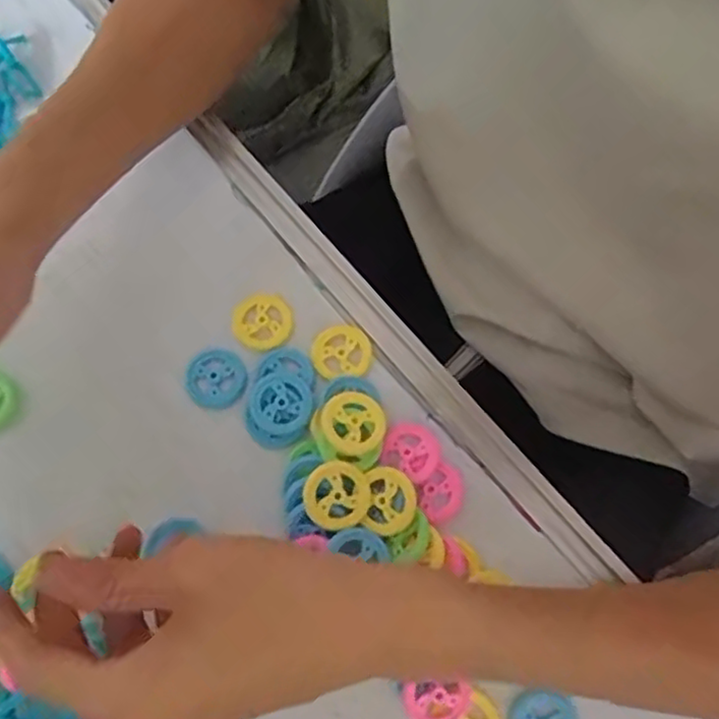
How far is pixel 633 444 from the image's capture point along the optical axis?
43.9 cm

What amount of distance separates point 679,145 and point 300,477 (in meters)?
0.23

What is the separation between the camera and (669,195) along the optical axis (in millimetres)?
334

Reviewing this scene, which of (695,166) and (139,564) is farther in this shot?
(695,166)

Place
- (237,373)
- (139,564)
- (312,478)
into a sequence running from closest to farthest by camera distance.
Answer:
(139,564)
(312,478)
(237,373)

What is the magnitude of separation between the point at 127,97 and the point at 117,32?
3.0 centimetres

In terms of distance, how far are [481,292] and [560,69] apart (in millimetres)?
145

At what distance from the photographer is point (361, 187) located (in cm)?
53.6

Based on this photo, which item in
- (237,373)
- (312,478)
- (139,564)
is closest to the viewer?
(139,564)

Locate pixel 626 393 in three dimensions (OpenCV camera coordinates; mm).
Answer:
(167, 21, 426)

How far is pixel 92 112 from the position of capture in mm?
307

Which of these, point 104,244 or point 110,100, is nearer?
point 110,100

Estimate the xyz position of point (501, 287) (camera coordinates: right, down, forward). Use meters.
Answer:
(0.089, -0.045, 0.429)

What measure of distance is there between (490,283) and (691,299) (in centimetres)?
11.5

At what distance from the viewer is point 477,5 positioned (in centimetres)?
32.0

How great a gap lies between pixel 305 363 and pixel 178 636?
0.502ft

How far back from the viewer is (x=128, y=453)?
345 mm

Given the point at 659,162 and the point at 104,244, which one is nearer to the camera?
the point at 659,162

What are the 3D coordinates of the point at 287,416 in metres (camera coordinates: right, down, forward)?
(-0.034, 0.027, 0.322)

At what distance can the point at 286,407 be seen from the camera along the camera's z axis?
32.3cm

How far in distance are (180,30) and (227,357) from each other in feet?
0.54

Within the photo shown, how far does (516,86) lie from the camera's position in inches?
13.43

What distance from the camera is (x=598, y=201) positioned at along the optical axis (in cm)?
36.3
